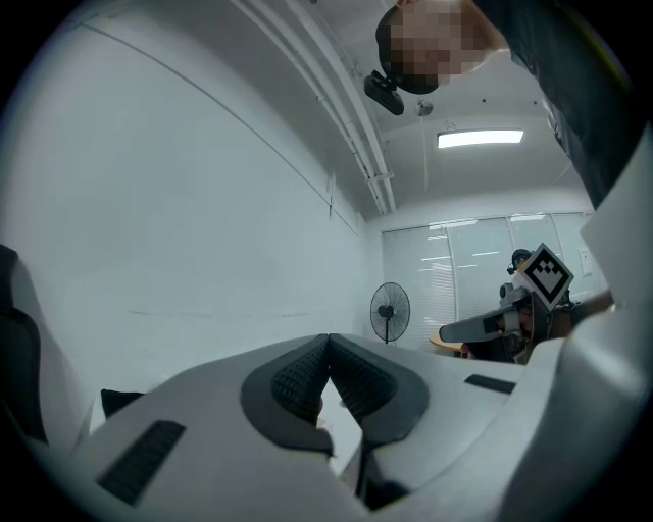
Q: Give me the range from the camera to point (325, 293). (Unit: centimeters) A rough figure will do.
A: Roughly 130 cm from the viewpoint.
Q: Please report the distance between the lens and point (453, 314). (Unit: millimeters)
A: About 1730 mm.
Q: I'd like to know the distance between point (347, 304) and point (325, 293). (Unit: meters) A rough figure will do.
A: About 0.46 m, straight-line.
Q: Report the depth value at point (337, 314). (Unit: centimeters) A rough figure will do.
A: Close to 141 cm.
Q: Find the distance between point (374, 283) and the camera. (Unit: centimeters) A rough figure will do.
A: Looks like 234 cm.
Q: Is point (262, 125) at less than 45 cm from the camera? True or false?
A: false
